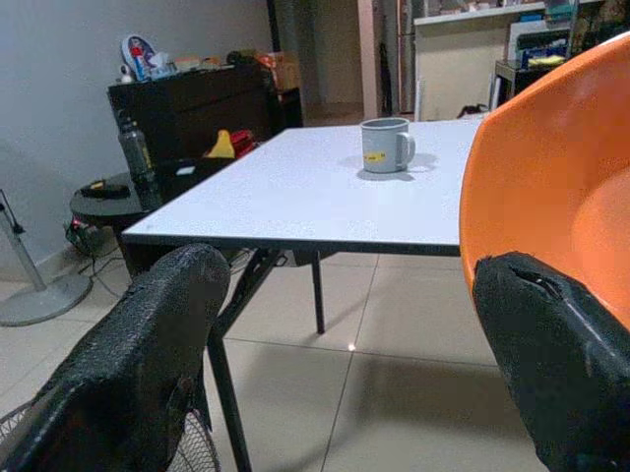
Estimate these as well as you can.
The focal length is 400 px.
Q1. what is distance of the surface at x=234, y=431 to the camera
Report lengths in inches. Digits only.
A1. 28.3

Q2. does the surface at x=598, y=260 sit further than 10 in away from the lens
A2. Nope

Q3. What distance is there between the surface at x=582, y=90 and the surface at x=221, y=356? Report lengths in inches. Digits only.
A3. 23.8

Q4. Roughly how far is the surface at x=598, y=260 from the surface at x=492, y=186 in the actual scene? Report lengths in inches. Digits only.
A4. 2.2

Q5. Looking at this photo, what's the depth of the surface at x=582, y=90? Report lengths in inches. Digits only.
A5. 6.1

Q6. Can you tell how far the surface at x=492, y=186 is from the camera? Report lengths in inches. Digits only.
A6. 6.8

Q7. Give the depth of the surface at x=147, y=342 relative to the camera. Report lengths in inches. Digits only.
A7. 2.5

